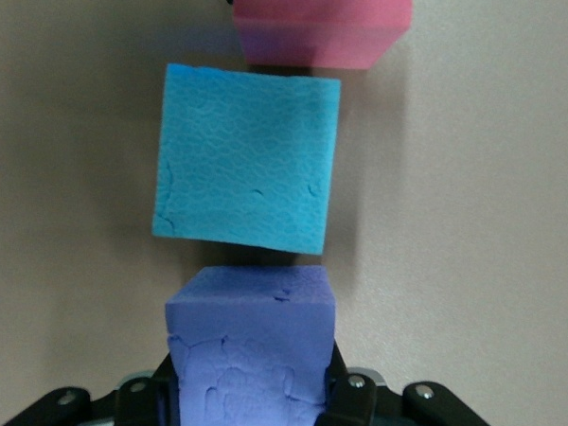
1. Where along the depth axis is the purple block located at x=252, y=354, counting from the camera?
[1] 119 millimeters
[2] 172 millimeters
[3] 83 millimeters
1
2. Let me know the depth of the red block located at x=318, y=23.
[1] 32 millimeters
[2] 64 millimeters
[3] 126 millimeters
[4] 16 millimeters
3
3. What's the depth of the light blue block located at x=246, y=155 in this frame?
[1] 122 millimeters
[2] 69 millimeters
1
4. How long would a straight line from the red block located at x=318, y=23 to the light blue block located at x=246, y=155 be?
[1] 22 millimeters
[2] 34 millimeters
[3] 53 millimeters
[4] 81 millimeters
3
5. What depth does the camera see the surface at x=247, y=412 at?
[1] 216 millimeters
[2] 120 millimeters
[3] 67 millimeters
2
